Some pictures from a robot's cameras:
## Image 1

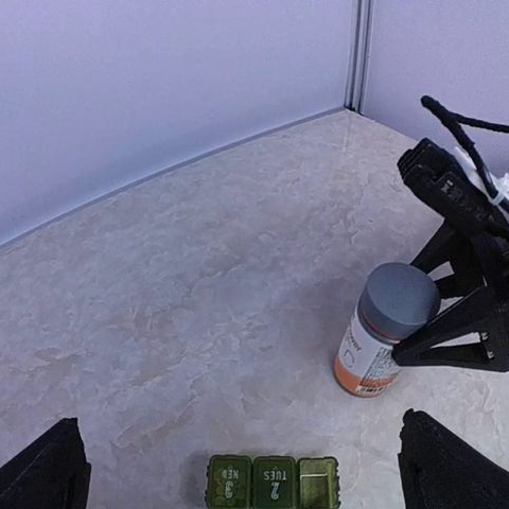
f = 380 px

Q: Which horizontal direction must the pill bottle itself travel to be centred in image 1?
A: left
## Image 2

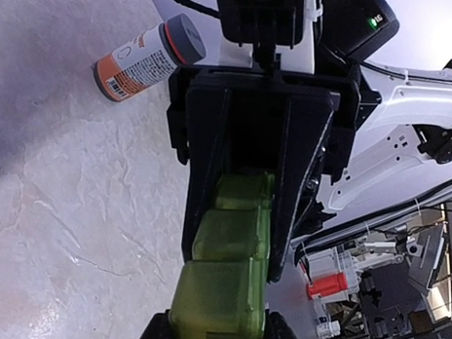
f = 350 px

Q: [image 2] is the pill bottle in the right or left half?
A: left
